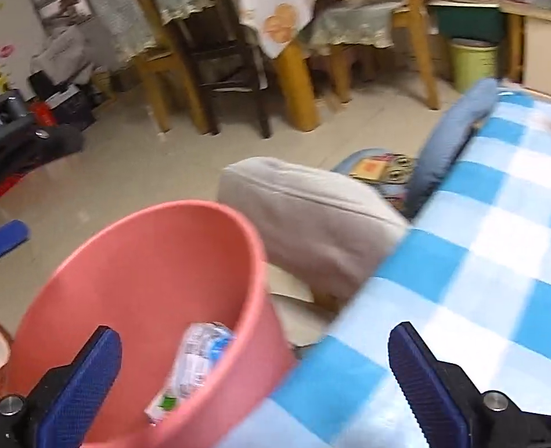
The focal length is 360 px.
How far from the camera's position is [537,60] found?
3.119 feet

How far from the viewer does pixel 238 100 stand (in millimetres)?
1910

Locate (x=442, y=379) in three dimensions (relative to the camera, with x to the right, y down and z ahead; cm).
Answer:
(4.5, 4.0, 8.1)

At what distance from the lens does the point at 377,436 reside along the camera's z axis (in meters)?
0.165

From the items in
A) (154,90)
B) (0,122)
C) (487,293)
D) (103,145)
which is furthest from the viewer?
(103,145)

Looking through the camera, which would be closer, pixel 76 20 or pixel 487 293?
pixel 487 293

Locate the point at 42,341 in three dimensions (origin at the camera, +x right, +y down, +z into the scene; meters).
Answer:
(-0.192, 0.097, 0.239)

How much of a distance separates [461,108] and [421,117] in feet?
3.423

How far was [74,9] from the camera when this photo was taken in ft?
9.820

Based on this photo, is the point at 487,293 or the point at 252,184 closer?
the point at 487,293

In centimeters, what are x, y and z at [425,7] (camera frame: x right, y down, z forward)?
(61.3, -86.9, 115.4)

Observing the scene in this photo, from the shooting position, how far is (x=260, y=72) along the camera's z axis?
52.11 inches

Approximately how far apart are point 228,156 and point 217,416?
1.346 meters

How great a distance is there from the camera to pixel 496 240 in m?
0.240

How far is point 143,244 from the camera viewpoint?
31.0cm

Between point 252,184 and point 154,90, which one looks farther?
point 154,90

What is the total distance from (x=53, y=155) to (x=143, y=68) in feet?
5.933

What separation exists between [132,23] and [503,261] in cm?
162.8

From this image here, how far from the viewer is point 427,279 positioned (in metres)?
0.235

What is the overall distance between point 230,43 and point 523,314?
1371mm

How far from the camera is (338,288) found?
35.8 centimetres

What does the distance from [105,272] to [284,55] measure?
115.3 centimetres

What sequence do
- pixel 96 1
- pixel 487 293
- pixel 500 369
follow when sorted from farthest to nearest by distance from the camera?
pixel 96 1
pixel 487 293
pixel 500 369
